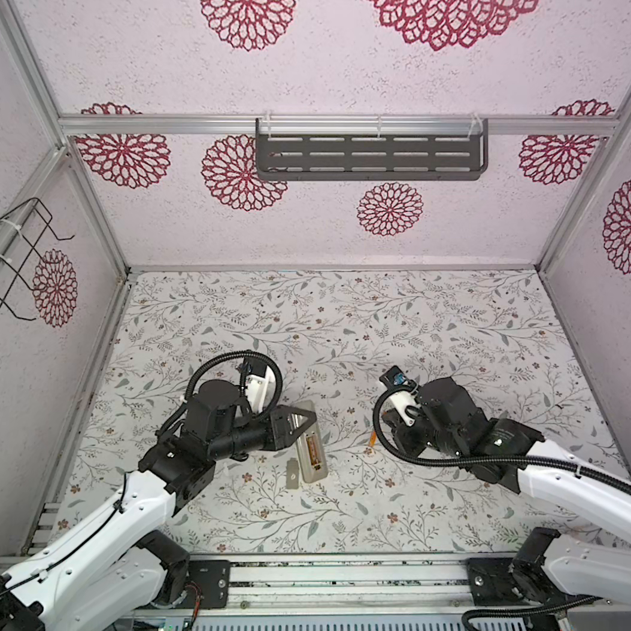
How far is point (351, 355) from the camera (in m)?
1.06
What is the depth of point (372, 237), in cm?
122.1
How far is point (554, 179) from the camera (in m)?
1.08
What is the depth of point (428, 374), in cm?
102.8
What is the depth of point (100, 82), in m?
0.89
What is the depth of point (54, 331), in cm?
97.1
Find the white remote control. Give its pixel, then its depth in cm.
(314, 463), 73.8 cm
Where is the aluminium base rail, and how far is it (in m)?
(266, 588), 0.762 m
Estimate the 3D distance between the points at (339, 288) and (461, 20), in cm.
63.6
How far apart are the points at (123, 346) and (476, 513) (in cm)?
85.7
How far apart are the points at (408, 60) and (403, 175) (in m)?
0.21
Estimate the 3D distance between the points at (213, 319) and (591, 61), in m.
0.98
